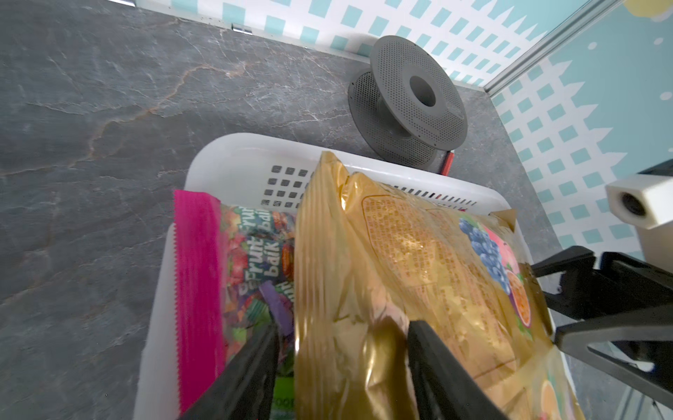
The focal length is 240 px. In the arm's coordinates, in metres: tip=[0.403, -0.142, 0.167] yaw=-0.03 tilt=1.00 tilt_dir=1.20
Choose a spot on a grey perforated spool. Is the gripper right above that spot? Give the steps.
Grey perforated spool: at (426, 107)
Spot straight below the gripper: (340, 336)
Gap right in the image ≈ 0.190 m
Gap up in the image ≈ 0.284 m
Image right, in the arm's axes = (cos(yaw), sin(yaw)) = (cos(-0.03), sin(-0.03)) = (1.000, -0.030)
Image up, in the arm's axes = (-sin(yaw), cos(yaw)) = (0.030, 1.000)
Move = gap right × image right + gap up × image up = 0.190 × (1.000, -0.030) + 0.284 × (0.030, 1.000) = (0.199, 0.278) m
Target = tip + move = (0.403, -0.142) + (0.199, 0.278) = (0.602, 0.136) m
Distance to move = √(0.199² + 0.278²) = 0.342 m
Lined up (within 0.02 m)? 0.342 ≥ 0.02, so no
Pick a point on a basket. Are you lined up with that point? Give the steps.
Basket: at (251, 169)
Spot straight below the gripper: (340, 336)
Gap right in the image ≈ -0.041 m
Gap up in the image ≈ 0.099 m
Image right, in the arm's axes = (cos(yaw), sin(yaw)) = (cos(-0.03), sin(-0.03)) = (1.000, -0.030)
Image up, in the arm's axes = (-sin(yaw), cos(yaw)) = (0.030, 1.000)
Move = gap right × image right + gap up × image up = -0.041 × (1.000, -0.030) + 0.099 × (0.030, 1.000) = (-0.038, 0.100) m
Target = tip + move = (0.403, -0.142) + (-0.038, 0.100) = (0.365, -0.042) m
Distance to move = √((-0.038)² + 0.100²) = 0.107 m
Lined up (within 0.02 m)? 0.107 ≥ 0.02, so no
